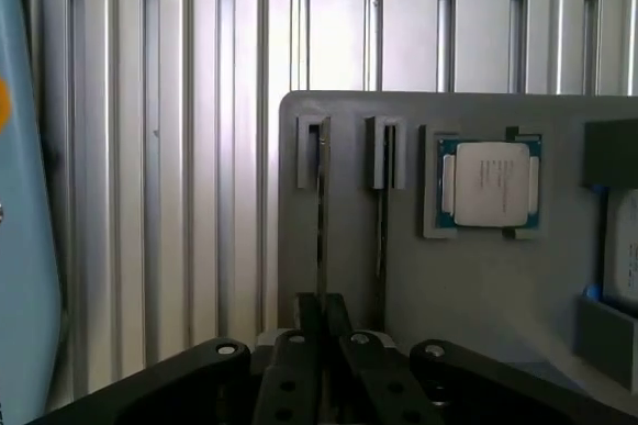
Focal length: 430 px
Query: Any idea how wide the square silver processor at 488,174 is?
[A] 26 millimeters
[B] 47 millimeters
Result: [B] 47 millimeters
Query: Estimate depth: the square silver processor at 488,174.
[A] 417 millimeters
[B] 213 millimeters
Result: [B] 213 millimeters
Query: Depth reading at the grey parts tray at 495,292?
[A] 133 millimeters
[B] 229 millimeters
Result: [B] 229 millimeters
